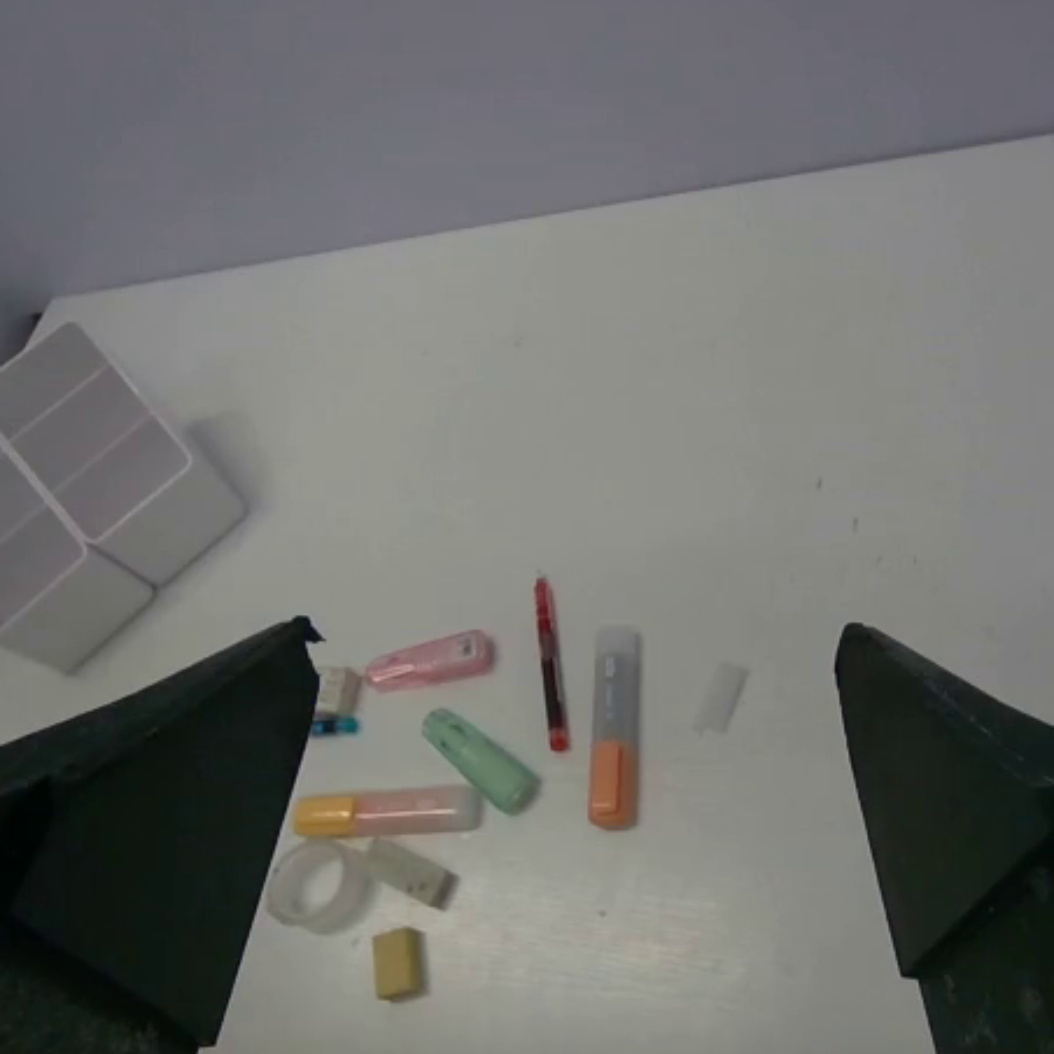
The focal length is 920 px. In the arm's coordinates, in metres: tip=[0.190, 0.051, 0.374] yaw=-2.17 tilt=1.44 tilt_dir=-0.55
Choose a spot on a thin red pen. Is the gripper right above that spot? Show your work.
Thin red pen: at (544, 588)
Spot straight below the gripper: (832, 951)
Offset right in the image ≈ -0.156 m
Offset up in the image ≈ 0.220 m
Image right, in the arm's axes = (cos(yaw), sin(yaw)) = (cos(-2.17), sin(-2.17)) = (-0.564, -0.826)
Image up, in the arm's axes = (-sin(yaw), cos(yaw)) = (0.826, -0.564)
Move = offset right × image right + offset up × image up = -0.156 × (-0.564, -0.826) + 0.220 × (0.826, -0.564) = (0.270, 0.005) m
Goal = tip + move = (0.190, 0.051) + (0.270, 0.005) = (0.460, 0.056) m
Length of the move = √(0.270² + 0.005²) = 0.270 m
Lined up (within 0.02 m)? 0.270 ≥ 0.02, so no
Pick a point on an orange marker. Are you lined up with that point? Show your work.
Orange marker: at (616, 670)
Spot straight below the gripper: (832, 951)
Offset right in the image ≈ -0.105 m
Offset up in the image ≈ 0.154 m
Image right, in the arm's axes = (cos(yaw), sin(yaw)) = (cos(-2.17), sin(-2.17)) = (-0.564, -0.826)
Image up, in the arm's axes = (-sin(yaw), cos(yaw)) = (0.826, -0.564)
Move = offset right × image right + offset up × image up = -0.105 × (-0.564, -0.826) + 0.154 × (0.826, -0.564) = (0.186, 0.000) m
Goal = tip + move = (0.190, 0.051) + (0.186, 0.000) = (0.376, 0.051) m
Length of the move = √(0.186² + 0.000²) = 0.186 m
Lined up (within 0.02 m)? 0.186 ≥ 0.02, so no
